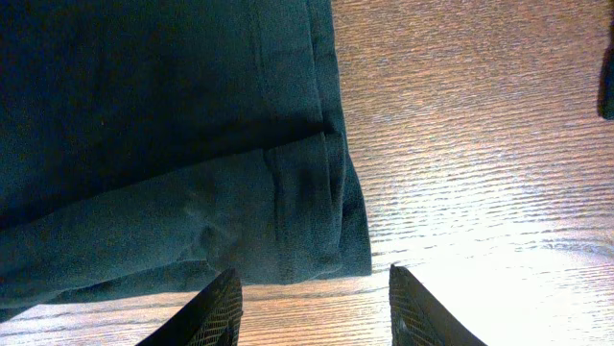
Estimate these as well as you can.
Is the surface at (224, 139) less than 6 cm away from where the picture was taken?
No
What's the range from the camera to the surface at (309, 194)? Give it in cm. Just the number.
13
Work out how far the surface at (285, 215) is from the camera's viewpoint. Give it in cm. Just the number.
13
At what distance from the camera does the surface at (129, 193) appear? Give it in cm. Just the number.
14
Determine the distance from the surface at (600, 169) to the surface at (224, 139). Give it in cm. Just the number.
18
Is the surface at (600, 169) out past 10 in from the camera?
No
